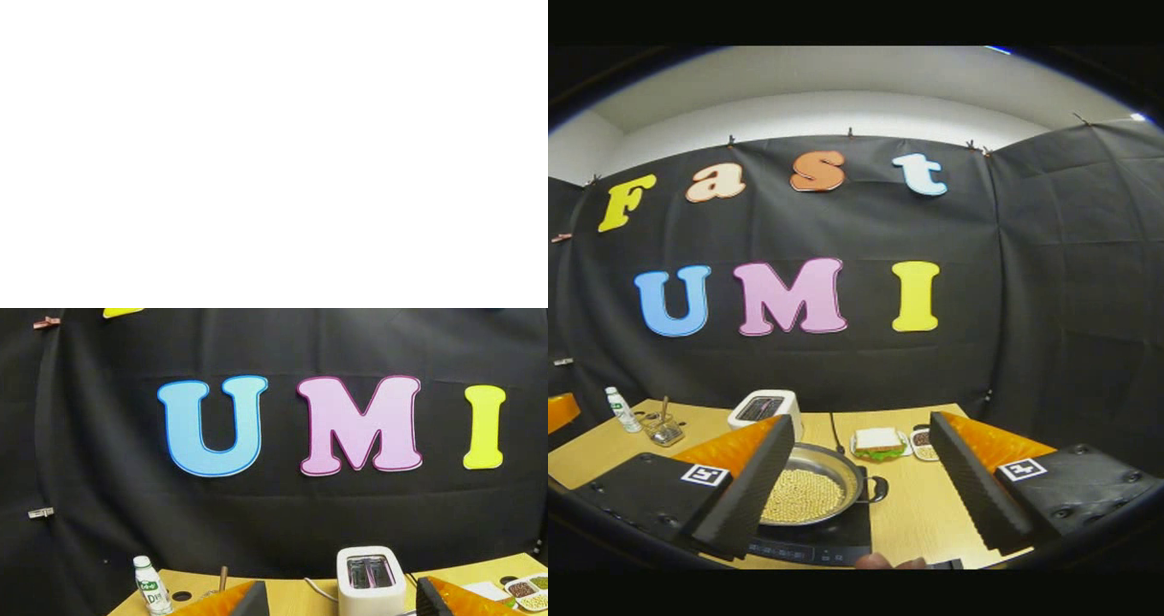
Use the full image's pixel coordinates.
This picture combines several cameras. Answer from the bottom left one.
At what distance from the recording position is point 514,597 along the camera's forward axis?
0.463m

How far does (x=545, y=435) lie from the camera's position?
79.3 centimetres

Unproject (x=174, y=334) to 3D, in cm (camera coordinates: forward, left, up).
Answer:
(84.7, 32.7, 42.8)

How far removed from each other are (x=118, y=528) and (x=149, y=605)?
0.431 m

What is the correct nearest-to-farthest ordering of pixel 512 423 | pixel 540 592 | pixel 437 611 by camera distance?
pixel 437 611
pixel 540 592
pixel 512 423

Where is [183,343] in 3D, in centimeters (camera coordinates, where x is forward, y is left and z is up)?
(84.9, 29.2, 39.3)

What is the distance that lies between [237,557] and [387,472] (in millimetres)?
554

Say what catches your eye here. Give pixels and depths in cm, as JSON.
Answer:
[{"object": "small white bottle", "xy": [150, 585], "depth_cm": 58.1}, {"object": "white toaster", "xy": [370, 590], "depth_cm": 48.1}]

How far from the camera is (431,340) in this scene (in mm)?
805

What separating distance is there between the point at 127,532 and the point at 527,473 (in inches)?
54.82

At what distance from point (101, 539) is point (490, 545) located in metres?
1.348

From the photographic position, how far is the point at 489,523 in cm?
85.4

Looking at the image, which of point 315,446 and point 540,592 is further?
point 315,446

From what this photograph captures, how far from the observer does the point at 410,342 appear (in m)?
0.812

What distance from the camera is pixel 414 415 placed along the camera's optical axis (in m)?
0.838

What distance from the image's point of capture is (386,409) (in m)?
0.843

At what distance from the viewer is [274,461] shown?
0.893 m

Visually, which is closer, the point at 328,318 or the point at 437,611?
the point at 437,611
